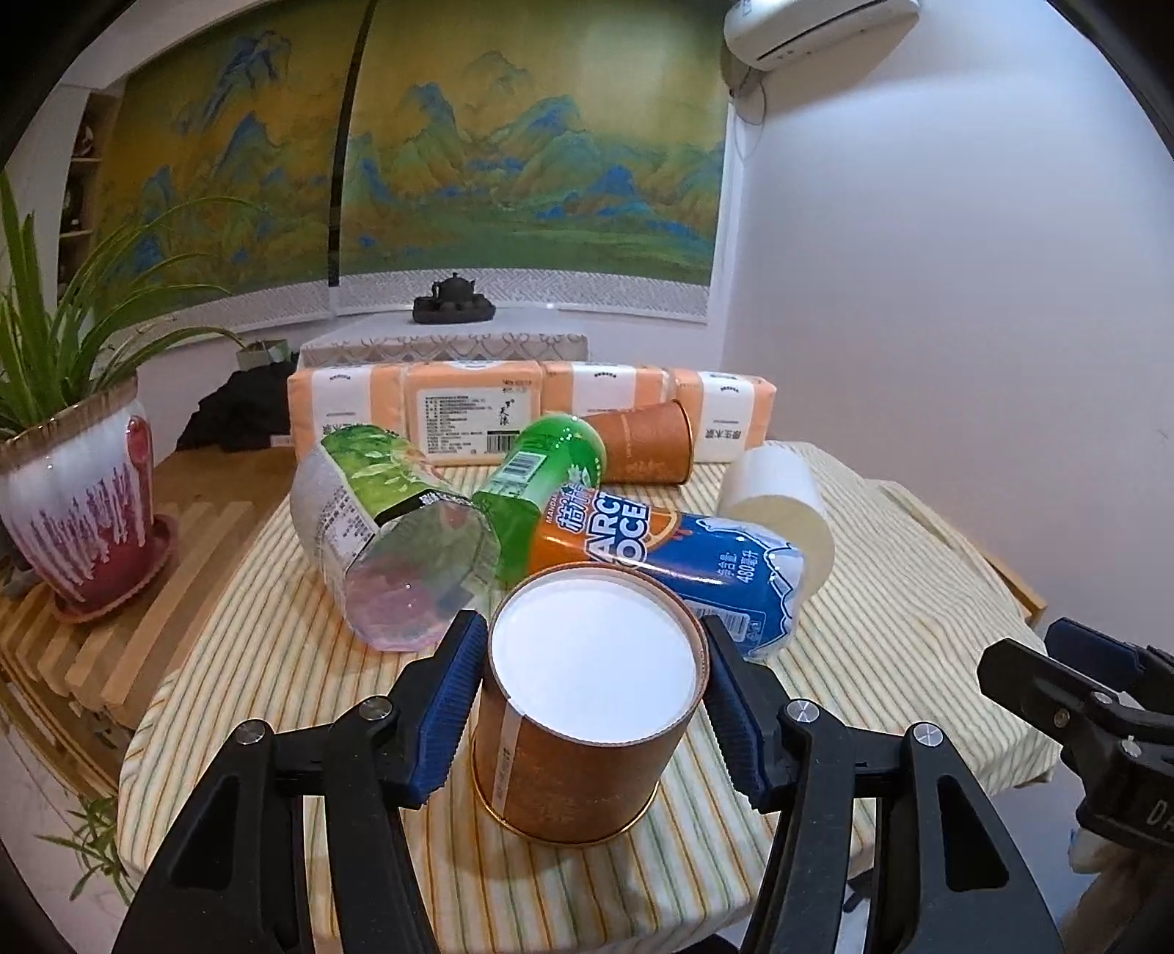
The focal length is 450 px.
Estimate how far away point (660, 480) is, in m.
0.354
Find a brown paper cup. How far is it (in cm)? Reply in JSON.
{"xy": [650, 442], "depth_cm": 33.8}
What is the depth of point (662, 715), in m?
0.089
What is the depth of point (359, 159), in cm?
114.6
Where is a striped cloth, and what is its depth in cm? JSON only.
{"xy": [890, 641], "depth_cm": 22.0}
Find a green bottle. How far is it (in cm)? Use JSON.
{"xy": [560, 448], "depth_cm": 27.6}
